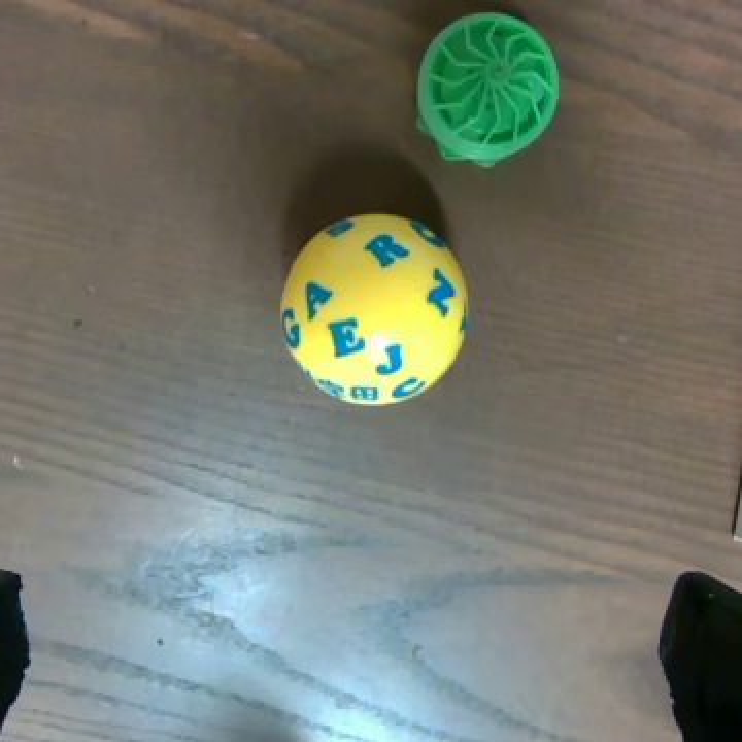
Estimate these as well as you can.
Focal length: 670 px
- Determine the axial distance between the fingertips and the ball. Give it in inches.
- about 4.9 inches
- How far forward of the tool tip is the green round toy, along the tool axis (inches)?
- about 7.6 inches
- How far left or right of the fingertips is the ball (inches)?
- 0.5 inches to the right
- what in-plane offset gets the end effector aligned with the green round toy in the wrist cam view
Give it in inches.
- 2.2 inches to the right, 2.3 inches up
